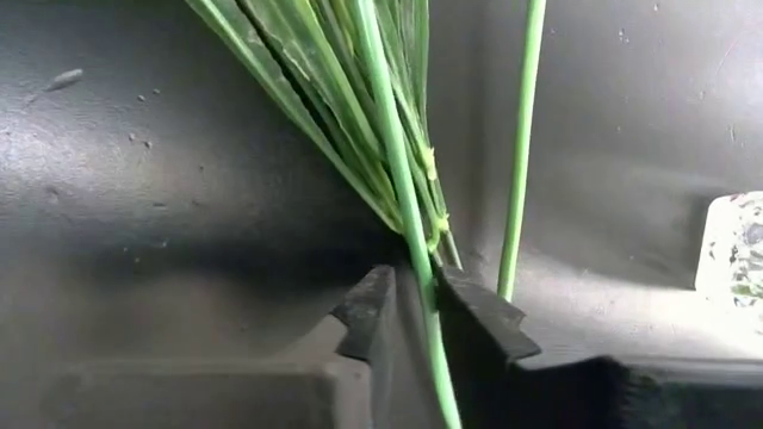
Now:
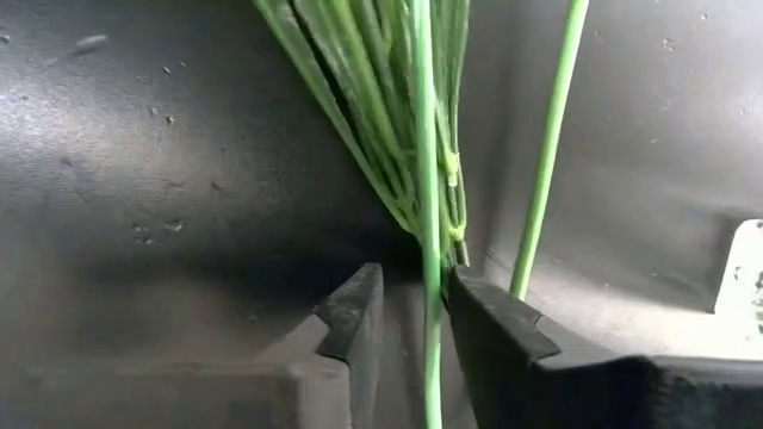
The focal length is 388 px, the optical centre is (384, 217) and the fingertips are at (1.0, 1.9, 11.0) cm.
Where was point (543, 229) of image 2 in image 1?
[523, 226]
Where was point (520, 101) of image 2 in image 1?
[488, 104]
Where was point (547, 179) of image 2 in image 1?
[523, 179]
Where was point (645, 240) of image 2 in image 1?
[622, 225]
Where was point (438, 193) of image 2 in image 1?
[414, 194]
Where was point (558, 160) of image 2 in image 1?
[531, 158]
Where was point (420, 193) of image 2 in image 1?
[394, 196]
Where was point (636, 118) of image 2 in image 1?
[602, 109]
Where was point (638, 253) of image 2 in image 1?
[616, 238]
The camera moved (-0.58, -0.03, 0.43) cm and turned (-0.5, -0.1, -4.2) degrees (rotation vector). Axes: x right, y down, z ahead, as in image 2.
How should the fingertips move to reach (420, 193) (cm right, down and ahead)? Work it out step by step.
Match in image 1: (394, 196)
Lens distortion: small
Without the rotation = (394, 196) rotated by (0.5, 0.1, 4.2) degrees = (396, 193)
Parallax in x = 396 − 420 = -24 px
Pixels from centre = 396 − 384 = 12 px
Depth = (focal length × move right − pixels from centre × move ahead) / parallax = (388 × (-0.58) − 12 × 0.43) / (-24) = (-225.04 − 5.16) / (-24) = -230.2 / (-24) = 9.6 cm
Right of the camera = (x − centre x) × depth / focal length = (420 − 384) × 9.6 / 388 = 0.9 cm
Down from the camera = (y − centre y) × depth / focal length = (193 − 217) × 9.6 / 388 = -0.6 cm
Offset = (right, down, depth) − fingertips = (0.9, -0.6, 9.6) − (1.0, 1.9, 11.0) = (-0.1, -2.5, -1.4) cm
If I closed now, would that point be between the fingertips? no
